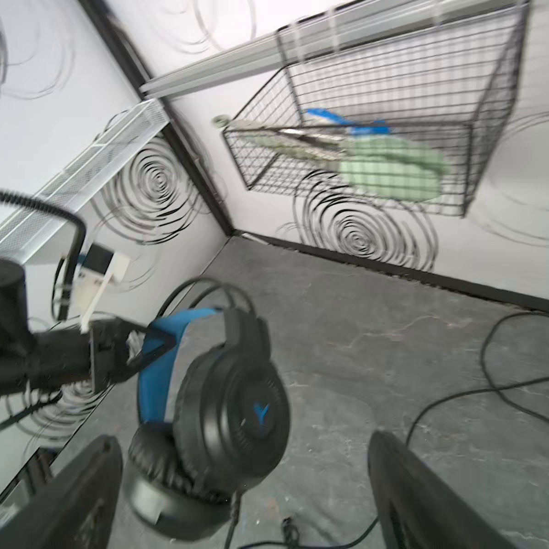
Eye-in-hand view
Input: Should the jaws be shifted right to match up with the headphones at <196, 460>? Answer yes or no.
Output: no
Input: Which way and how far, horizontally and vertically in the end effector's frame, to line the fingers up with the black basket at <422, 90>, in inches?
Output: 8.4 inches to the right and 4.1 inches up
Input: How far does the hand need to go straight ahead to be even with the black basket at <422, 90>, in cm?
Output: about 34.6 centimeters
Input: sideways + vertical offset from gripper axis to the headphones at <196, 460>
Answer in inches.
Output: 1.2 inches to the left and 4.7 inches down
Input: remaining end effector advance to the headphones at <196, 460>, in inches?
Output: about 3.0 inches
